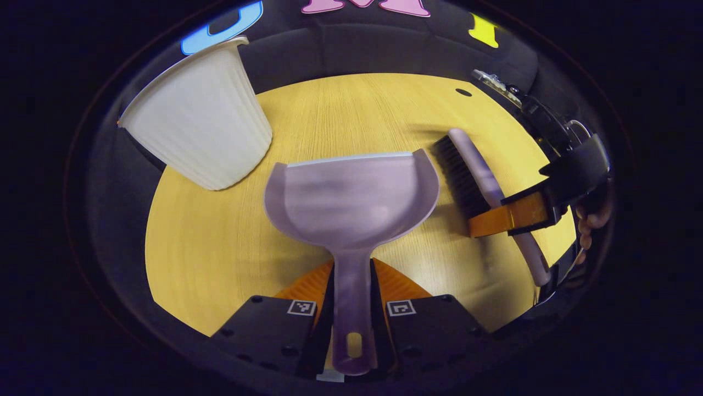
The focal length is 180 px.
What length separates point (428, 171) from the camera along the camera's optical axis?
0.515ft

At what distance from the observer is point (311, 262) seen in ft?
0.544

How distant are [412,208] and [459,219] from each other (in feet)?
0.219

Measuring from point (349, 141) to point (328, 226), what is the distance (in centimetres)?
13.9

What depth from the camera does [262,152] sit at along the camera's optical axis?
21.5 cm

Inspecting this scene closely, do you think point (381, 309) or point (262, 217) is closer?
point (381, 309)

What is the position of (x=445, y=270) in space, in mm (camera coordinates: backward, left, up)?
(-150, -98, -81)

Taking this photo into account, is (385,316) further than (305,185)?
No

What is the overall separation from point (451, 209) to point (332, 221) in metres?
0.133

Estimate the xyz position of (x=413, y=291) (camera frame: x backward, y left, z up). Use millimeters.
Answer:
(-83, -36, -58)

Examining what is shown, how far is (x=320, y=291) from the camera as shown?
8.8 cm

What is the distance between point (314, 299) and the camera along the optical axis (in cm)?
8.0

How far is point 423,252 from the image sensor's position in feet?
0.526

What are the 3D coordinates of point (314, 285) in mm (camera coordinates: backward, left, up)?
(-95, 22, -58)

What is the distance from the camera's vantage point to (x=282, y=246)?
0.572 feet

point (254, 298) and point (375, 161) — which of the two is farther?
point (375, 161)

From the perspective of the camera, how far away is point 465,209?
17.3cm

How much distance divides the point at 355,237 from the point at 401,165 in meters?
0.096

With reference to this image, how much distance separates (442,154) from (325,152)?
15.7 cm

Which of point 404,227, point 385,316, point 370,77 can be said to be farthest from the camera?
point 370,77

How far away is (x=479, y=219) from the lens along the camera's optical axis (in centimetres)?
14.4

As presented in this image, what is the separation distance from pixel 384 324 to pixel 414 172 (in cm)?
15.7

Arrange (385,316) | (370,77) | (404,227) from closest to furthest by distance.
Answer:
(385,316), (404,227), (370,77)
